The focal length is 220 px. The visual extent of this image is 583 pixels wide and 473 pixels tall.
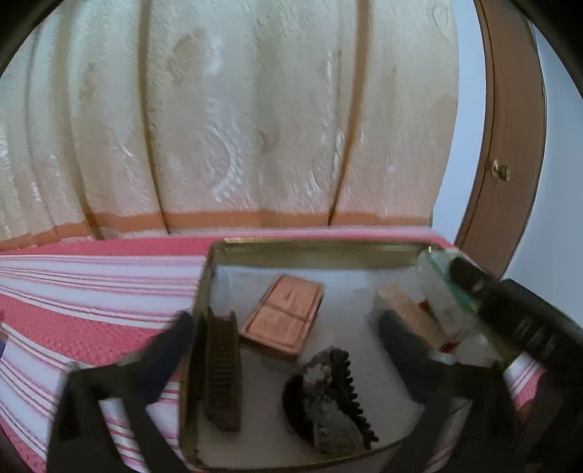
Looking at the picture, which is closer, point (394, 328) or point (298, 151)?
point (394, 328)

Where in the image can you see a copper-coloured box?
[282, 318]

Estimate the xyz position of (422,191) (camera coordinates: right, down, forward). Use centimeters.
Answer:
(27.7, -11.6, 37.6)

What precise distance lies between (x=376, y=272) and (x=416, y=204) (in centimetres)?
23.4

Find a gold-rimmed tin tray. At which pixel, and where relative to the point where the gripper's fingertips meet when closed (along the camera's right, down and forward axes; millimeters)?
[313, 247], offset (32, -36, 116)

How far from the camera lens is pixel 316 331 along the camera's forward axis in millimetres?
188

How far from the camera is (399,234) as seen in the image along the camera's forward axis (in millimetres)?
385

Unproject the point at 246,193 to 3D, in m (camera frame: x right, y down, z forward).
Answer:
(-0.057, -0.083, 0.317)

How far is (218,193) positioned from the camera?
0.31 m

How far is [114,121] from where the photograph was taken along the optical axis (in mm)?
195

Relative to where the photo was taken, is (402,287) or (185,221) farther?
(185,221)

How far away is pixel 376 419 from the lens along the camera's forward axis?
117 millimetres

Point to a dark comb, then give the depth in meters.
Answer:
(222,368), 0.133 meters

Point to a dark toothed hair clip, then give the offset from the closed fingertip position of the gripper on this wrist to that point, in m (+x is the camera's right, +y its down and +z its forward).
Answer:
(330,397), offset (0.025, 0.046, -0.030)

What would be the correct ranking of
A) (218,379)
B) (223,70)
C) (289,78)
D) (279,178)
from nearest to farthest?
1. (218,379)
2. (223,70)
3. (289,78)
4. (279,178)

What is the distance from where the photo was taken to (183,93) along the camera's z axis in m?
0.21

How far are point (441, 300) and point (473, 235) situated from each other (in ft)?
2.43

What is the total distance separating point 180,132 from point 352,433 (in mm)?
350

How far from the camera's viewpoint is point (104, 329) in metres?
0.16

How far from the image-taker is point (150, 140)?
0.816 ft

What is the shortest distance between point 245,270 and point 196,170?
16.1 cm
